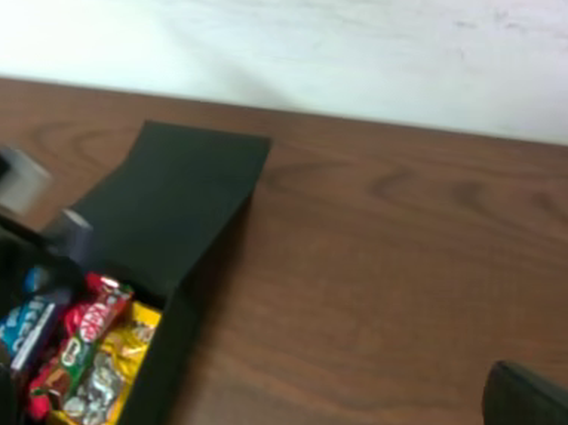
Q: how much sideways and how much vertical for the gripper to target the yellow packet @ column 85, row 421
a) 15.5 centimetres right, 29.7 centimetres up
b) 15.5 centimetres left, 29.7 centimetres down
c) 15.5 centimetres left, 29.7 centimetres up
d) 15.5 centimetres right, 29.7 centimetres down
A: b) 15.5 centimetres left, 29.7 centimetres down
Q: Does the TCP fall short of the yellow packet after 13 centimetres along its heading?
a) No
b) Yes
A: b) Yes
